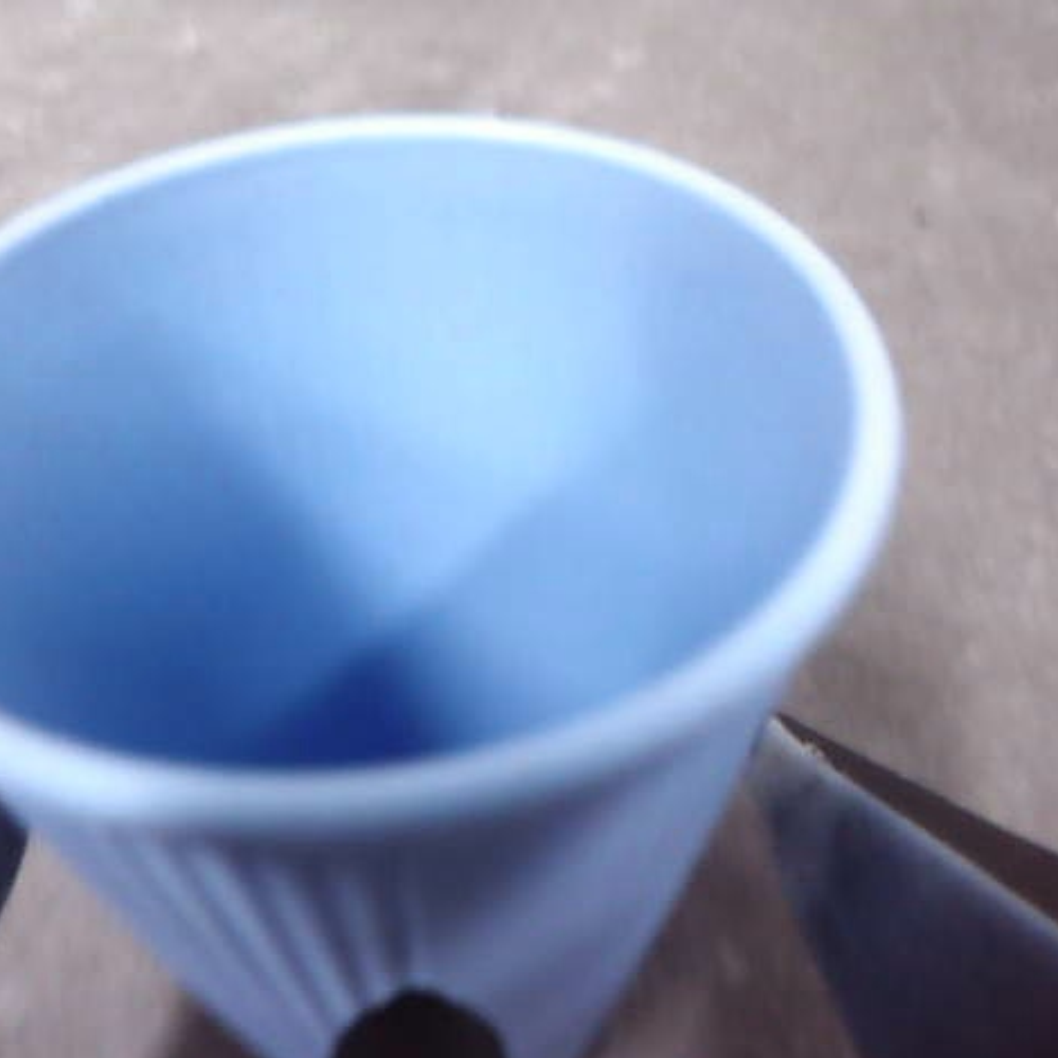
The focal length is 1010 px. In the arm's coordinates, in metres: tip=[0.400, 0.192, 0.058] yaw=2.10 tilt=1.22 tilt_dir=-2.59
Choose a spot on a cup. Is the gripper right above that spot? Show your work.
Cup: pixel (356, 512)
Going straight down, the gripper lands at: (410, 895)
Error right in the picture ~ -0.005 m
Error up in the picture ~ 0.024 m
Picture right, in the arm's axes = (cos(yaw), sin(yaw)) = (cos(2.10), sin(2.10)) = (-0.505, 0.863)
Picture up, in the arm's axes = (-sin(yaw), cos(yaw)) = (-0.863, -0.505)
Move = error right * picture right + error up * picture up = -0.005 * (-0.505, 0.863) + 0.024 * (-0.863, -0.505) = (-0.018, -0.016) m
Goal = tip + move = (0.400, 0.192) + (-0.018, -0.016) = (0.382, 0.176) m
Length of the move = sqrt((-0.018)**2 + (-0.016)**2) = 0.024 m
Lined up (within 0.02 m)? 0.024 >= 0.02, so no
